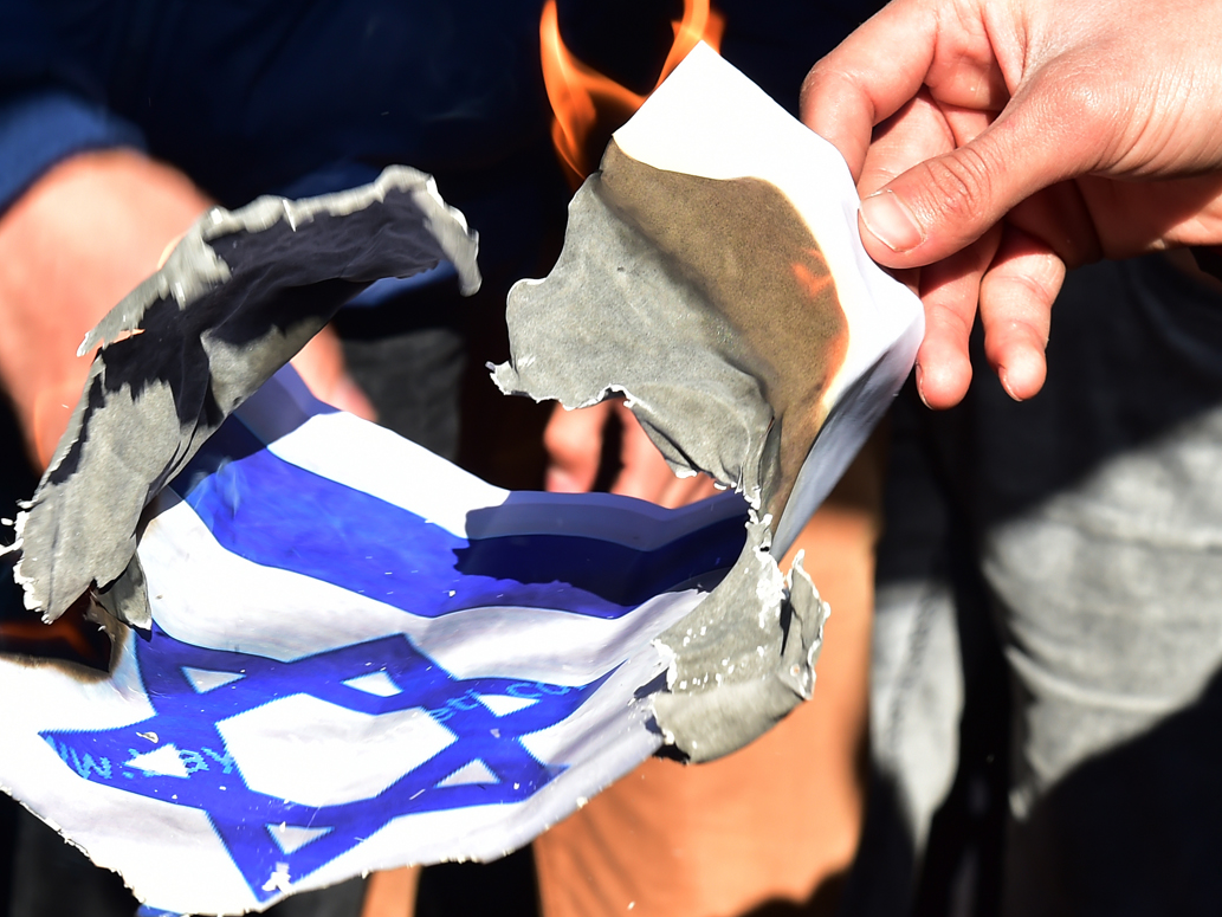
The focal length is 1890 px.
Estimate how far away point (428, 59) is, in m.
0.595
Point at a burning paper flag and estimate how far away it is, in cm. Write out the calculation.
Location: (420, 569)
Endpoints: (15, 796), (860, 250)
Apparent size = sqrt((860 - 15)**2 + (796 - 250)**2) = 1006 px
Physical size ~ 26.0 cm
Distance from the camera = focal length * physical size / apparent size = 1890 * 26.0 / 1006 = 48.8 cm
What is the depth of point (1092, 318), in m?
0.708
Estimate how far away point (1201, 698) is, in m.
0.737
